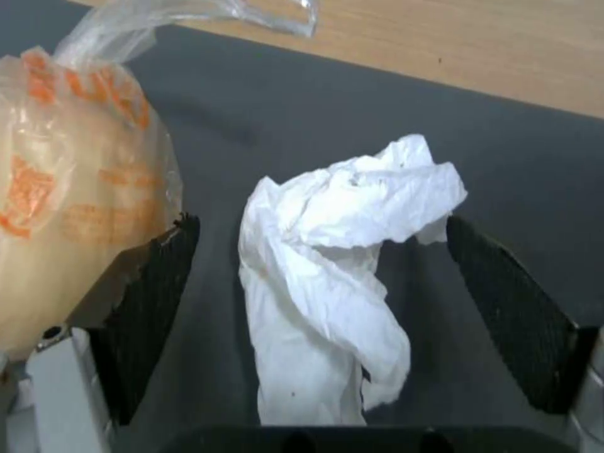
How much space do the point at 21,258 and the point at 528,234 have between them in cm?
20.9

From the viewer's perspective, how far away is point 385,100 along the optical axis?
0.198 meters

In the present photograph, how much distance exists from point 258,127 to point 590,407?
0.157m

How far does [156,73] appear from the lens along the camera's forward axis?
0.187 meters

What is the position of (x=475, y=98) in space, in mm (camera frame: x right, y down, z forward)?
(118, -64, 207)

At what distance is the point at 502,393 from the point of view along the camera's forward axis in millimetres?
122

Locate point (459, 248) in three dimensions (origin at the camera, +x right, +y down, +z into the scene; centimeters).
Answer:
(6.0, 0.7, 11.7)

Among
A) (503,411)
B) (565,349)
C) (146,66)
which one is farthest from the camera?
(146,66)

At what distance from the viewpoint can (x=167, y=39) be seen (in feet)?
0.672

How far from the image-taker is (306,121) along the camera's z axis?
0.595 feet

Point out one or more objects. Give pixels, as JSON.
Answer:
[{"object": "crumpled tissue", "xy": [340, 277]}, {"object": "wrapped ball", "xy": [70, 189]}]

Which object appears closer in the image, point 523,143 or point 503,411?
point 503,411

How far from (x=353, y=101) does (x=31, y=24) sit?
0.209 m

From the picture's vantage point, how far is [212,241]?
139mm

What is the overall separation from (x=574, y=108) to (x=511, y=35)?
7.6 centimetres

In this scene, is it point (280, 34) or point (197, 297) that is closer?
point (197, 297)

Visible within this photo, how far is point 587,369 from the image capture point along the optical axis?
71 mm

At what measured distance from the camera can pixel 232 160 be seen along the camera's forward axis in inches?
6.38
